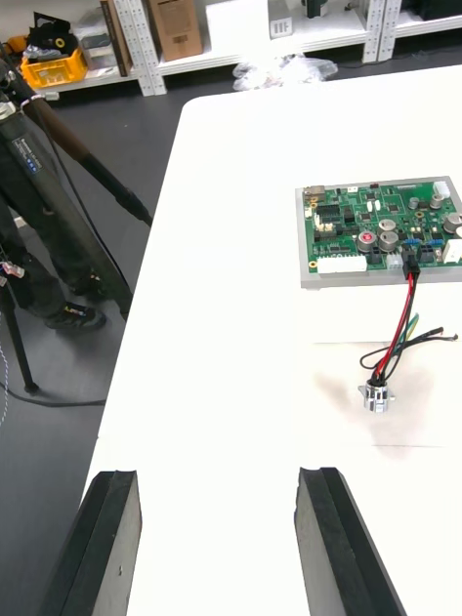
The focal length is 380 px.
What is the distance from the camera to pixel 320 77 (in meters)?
2.206

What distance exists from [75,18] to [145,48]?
607mm

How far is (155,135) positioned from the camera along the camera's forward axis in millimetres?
2201

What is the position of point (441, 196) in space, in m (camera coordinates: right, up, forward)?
(0.254, 0.134, 0.461)

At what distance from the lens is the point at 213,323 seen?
589mm

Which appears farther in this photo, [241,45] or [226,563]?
[241,45]

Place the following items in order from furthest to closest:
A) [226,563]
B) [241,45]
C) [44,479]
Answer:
[241,45] > [44,479] > [226,563]

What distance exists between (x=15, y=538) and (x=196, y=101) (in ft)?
4.581

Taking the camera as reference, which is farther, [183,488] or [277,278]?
[277,278]

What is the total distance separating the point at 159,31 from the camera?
2.297 metres

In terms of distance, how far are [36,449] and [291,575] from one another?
120.8cm

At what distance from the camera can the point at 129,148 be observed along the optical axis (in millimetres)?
2156

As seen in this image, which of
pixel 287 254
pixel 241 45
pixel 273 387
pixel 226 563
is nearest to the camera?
pixel 226 563

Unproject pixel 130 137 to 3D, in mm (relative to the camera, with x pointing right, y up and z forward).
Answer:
(-591, 1006, 2235)

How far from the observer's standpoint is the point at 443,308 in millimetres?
457

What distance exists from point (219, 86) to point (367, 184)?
2.337 metres

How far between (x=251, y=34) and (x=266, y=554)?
8.949ft

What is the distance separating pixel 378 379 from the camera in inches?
16.70

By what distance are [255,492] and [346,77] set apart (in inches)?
98.85

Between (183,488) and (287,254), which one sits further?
(287,254)

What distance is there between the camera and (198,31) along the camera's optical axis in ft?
7.558

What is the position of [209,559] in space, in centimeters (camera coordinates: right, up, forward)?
(-2.3, -27.2, 40.9)

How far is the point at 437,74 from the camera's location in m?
0.927
